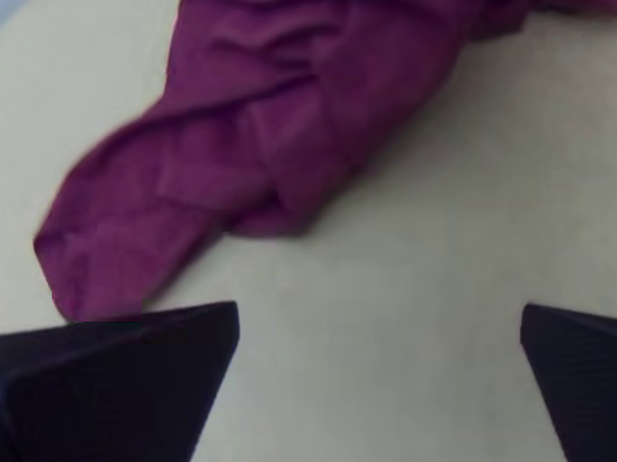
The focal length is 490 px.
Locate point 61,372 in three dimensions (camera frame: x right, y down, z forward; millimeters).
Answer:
(-32, 19, 55)

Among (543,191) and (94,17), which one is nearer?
(543,191)

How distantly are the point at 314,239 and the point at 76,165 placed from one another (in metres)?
0.17

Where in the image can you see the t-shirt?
(329, 44)

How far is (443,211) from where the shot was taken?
0.813 ft

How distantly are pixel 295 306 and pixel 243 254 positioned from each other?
0.04m

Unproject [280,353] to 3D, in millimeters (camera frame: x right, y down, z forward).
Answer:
(-15, 62, 240)

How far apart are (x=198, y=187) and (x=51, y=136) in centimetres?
15.6

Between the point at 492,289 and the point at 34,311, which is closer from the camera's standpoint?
the point at 492,289

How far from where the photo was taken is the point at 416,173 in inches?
10.14

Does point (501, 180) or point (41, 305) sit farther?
point (41, 305)

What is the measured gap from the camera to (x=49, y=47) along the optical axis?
0.36 m

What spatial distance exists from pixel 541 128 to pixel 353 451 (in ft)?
0.67

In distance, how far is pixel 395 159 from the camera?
26.3 cm

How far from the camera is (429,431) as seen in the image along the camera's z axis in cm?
21.3

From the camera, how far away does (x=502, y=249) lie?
235 mm

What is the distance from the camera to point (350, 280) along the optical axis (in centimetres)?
24.5

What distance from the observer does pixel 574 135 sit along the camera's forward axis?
24.6cm
